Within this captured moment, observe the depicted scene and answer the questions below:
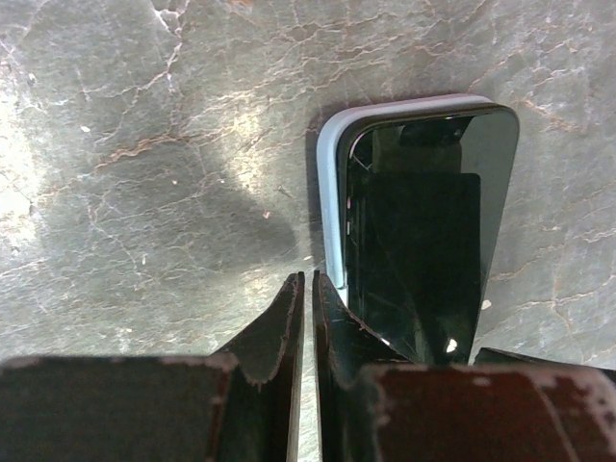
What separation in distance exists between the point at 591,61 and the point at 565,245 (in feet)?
0.32

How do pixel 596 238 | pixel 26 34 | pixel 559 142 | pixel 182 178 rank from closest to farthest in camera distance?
pixel 26 34
pixel 182 178
pixel 559 142
pixel 596 238

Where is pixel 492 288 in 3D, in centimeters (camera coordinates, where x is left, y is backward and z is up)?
(-9.7, -21.6, -3.0)

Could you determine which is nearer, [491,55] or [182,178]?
[182,178]

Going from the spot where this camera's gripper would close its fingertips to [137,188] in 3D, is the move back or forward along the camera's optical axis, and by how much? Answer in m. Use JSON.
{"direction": "back", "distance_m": 0.018}

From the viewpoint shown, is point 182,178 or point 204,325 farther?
point 204,325

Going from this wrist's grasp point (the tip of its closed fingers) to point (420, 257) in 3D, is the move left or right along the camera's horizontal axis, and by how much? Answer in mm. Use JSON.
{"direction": "right", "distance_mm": 45}

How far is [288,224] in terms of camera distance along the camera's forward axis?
0.512 feet

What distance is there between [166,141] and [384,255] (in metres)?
0.09

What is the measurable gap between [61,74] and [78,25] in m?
0.01

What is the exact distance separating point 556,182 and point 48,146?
21.6cm

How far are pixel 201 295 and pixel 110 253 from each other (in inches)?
1.39

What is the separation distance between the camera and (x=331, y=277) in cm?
16.0

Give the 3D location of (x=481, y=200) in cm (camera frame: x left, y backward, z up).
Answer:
(-7.2, -17.2, 1.3)

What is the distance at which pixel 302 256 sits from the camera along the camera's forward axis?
164 mm

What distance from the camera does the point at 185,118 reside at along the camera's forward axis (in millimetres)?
128

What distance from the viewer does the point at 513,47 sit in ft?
0.54

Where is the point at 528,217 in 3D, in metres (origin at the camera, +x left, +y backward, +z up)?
(-0.110, -0.206, 0.007)

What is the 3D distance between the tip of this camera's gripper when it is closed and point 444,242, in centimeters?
6.1

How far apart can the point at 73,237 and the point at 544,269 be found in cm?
22.7

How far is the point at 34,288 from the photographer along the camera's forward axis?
130 mm

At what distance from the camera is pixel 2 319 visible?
0.13 m

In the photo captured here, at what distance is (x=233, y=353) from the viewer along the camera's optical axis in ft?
0.26

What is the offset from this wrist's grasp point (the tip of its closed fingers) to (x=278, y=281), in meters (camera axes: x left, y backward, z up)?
(0.012, -0.015, -0.001)

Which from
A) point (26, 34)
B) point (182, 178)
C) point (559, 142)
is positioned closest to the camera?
point (26, 34)

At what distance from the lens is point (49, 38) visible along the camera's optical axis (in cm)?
10.8
